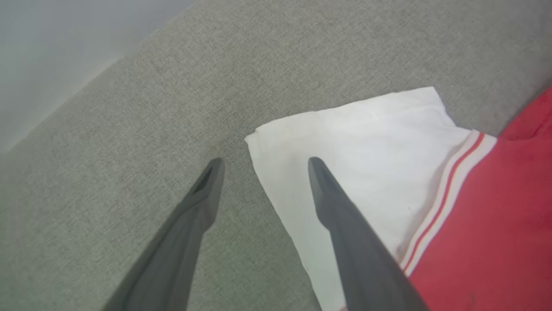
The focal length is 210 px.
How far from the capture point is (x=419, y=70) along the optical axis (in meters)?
0.160

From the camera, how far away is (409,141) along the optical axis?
0.147 metres

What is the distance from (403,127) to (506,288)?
13.7 cm

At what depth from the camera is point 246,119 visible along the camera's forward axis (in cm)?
15.4

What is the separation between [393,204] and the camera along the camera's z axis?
5.56 inches

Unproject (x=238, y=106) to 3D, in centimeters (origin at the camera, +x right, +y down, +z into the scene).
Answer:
(-2.8, -2.9, 15.6)

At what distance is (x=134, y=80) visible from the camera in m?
0.165

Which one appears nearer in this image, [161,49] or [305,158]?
[305,158]

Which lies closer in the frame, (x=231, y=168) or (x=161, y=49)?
(x=231, y=168)

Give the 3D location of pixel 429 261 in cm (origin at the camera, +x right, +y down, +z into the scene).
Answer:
(10.4, 7.9, 14.0)

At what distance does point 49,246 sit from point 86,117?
0.099 meters

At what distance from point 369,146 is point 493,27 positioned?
6.09 inches

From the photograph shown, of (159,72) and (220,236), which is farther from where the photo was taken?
(159,72)

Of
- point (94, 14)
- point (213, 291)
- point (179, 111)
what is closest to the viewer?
point (213, 291)

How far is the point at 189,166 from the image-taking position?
5.87 inches

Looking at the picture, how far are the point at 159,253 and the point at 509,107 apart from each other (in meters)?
0.243

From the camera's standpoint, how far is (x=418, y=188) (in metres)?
0.143

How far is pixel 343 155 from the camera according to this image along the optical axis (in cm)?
14.7

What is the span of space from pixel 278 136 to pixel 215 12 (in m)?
0.118

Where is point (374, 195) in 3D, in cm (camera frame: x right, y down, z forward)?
(6.6, 3.3, 14.2)

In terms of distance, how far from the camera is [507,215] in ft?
0.476

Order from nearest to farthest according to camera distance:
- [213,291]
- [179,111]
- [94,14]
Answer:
[213,291] → [179,111] → [94,14]

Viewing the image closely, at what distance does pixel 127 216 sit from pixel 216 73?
12.1 cm
